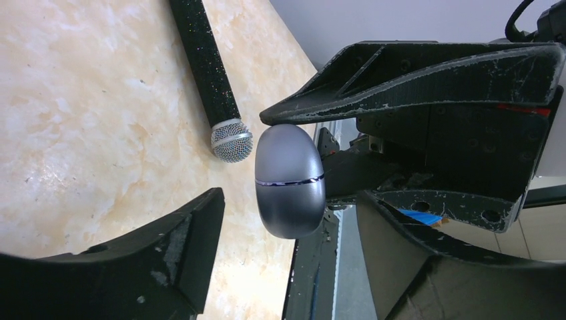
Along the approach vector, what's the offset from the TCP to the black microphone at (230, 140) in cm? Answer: 15
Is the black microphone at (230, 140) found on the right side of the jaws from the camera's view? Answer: no
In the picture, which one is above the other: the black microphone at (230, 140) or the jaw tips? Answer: the black microphone at (230, 140)
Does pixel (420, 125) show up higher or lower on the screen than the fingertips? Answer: higher
